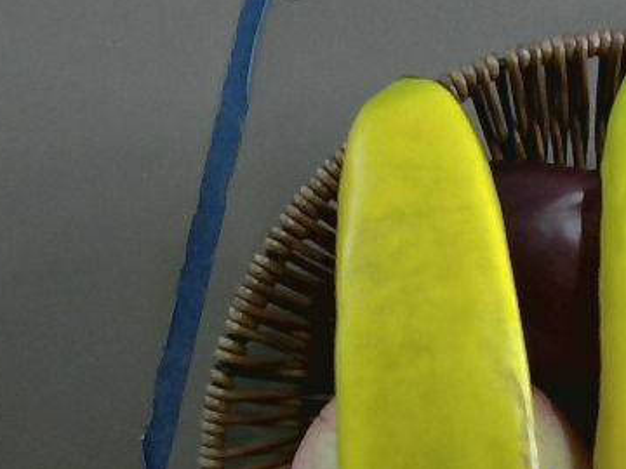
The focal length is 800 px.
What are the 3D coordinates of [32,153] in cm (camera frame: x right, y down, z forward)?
(-9.6, -2.8, 28.2)

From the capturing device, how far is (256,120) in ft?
0.888

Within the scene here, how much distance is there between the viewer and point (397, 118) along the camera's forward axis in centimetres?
17.5

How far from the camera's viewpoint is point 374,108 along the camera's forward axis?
0.595 ft

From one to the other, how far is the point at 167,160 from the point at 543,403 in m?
0.152

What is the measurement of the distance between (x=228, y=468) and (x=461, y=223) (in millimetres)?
105

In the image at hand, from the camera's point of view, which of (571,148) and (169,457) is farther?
(169,457)

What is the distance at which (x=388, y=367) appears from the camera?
15.3cm

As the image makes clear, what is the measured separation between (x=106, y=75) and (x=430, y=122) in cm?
14.6

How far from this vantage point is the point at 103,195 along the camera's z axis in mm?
277

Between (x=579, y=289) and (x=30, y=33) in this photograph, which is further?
(x=30, y=33)

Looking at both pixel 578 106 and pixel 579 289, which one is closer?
pixel 579 289

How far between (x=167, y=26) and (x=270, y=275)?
106mm

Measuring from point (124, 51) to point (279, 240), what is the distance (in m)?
0.103

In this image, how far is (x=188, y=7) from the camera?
27.7cm

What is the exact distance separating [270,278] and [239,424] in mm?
41

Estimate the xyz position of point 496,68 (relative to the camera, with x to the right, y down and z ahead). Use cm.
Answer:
(4.9, -4.5, 21.3)

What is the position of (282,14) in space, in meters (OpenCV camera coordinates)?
(-0.010, -0.074, 0.272)

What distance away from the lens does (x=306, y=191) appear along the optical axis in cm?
22.0

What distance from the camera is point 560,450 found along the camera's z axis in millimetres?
171

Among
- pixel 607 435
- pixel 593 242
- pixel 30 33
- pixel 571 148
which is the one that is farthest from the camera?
pixel 30 33

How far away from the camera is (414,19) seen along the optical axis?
0.265 meters

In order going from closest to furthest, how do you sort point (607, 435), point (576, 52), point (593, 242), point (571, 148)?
point (607, 435)
point (593, 242)
point (576, 52)
point (571, 148)
